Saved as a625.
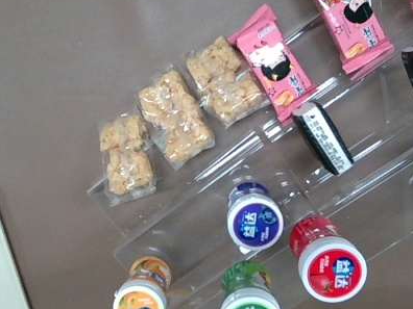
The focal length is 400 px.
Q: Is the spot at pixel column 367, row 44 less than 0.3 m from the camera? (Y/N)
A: N
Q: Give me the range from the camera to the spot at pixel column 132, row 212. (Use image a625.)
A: 0.570 m
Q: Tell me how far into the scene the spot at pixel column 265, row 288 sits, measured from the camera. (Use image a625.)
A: 0.360 m
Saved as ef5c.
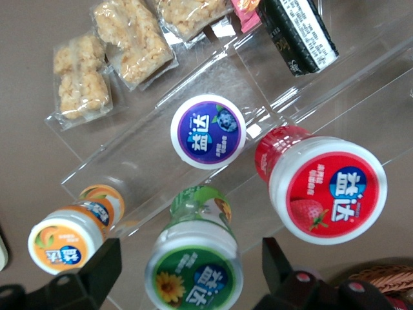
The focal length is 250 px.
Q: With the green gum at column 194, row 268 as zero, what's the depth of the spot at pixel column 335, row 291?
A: -0.035 m
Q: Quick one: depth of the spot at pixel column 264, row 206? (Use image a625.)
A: 0.386 m
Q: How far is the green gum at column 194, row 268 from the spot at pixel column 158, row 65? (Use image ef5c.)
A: 0.221 m
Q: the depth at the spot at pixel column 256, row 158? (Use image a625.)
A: 0.550 m
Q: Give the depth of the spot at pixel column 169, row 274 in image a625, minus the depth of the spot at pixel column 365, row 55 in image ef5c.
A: 0.161 m
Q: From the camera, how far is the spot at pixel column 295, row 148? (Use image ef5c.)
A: 0.126 m
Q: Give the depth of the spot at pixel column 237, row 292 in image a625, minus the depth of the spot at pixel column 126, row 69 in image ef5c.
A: 0.067 m
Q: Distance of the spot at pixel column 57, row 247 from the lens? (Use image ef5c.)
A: 0.200 m
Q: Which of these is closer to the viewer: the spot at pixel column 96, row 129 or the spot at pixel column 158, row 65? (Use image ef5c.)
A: The spot at pixel column 158, row 65
